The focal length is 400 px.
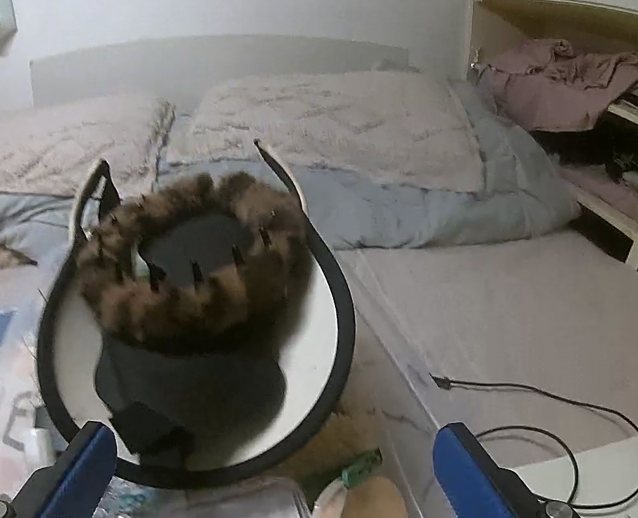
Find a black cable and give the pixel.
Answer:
[575,402]

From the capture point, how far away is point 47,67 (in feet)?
2.59

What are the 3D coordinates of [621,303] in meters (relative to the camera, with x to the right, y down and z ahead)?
(0.577, 0.058, 0.604)

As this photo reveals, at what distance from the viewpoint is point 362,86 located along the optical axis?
2.829 feet

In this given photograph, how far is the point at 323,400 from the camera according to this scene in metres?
0.16

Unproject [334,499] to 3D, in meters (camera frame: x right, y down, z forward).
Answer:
(0.010, 0.114, 0.168)

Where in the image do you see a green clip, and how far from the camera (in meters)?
(362,466), 0.188 meters

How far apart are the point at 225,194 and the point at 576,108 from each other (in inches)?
36.75

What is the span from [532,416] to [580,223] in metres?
0.66

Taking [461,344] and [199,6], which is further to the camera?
[199,6]

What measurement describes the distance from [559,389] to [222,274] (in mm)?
487

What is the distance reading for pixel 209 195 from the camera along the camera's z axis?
9.81 inches

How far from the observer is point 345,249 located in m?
0.72

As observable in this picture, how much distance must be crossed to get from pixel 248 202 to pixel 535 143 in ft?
2.90

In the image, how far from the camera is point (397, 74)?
36.25 inches

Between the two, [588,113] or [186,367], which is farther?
[588,113]

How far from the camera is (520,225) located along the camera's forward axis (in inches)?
30.78

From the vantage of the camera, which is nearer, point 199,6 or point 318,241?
point 318,241

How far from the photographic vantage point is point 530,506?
0.206 ft
